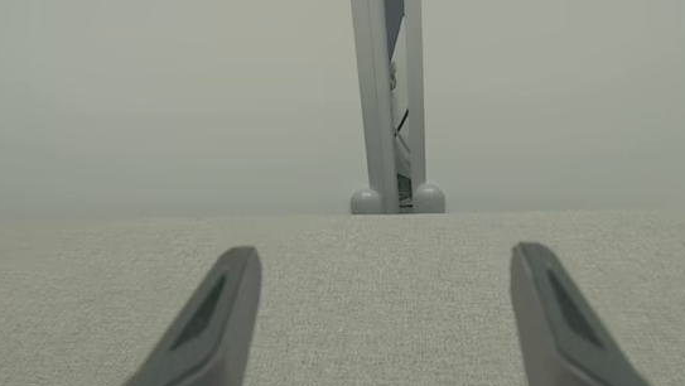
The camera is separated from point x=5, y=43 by 721 millimeters.
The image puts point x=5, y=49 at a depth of 724 millimeters.
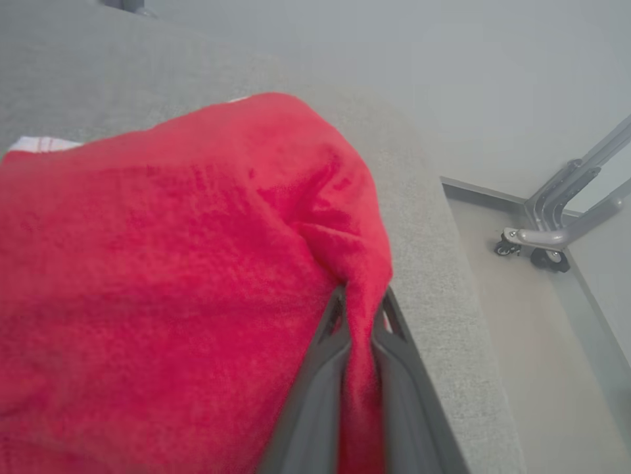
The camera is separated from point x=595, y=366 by 657 millimeters.
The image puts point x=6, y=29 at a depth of 257 millimeters.
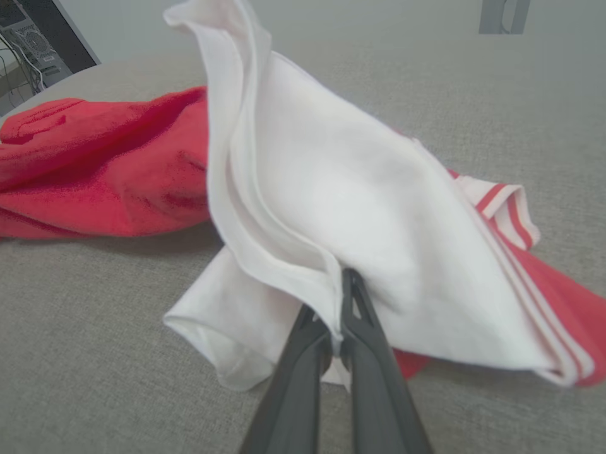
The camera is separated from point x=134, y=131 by 165 millimeters.
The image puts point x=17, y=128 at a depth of 277 millimeters.
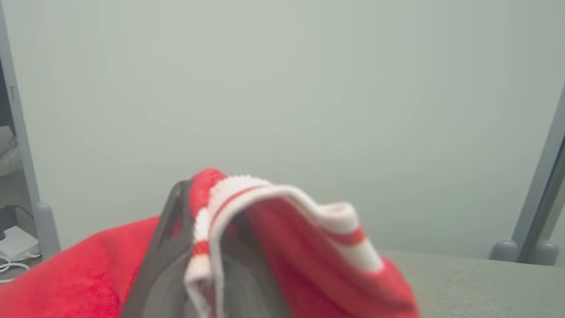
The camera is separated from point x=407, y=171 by 702 millimeters.
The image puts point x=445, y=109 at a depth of 662 millimeters.
